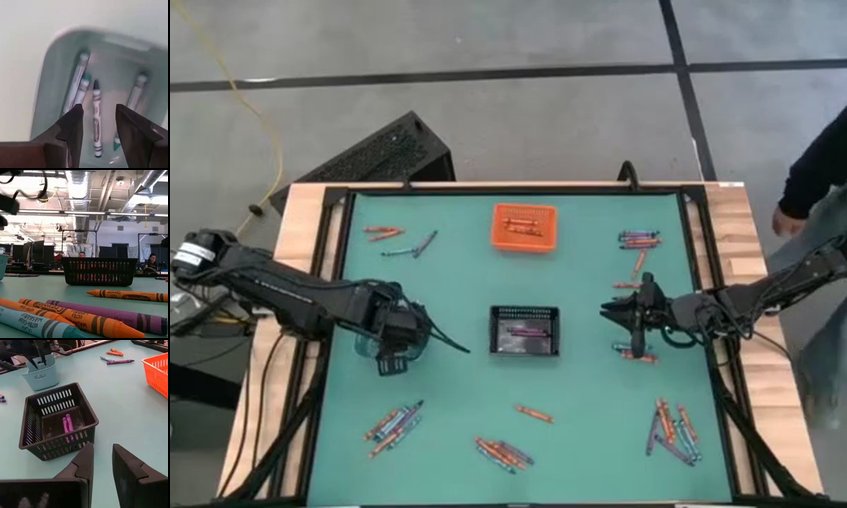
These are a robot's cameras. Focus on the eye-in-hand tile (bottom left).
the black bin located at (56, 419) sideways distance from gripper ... 7.9 cm to the left
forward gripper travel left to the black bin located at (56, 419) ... 21.0 cm
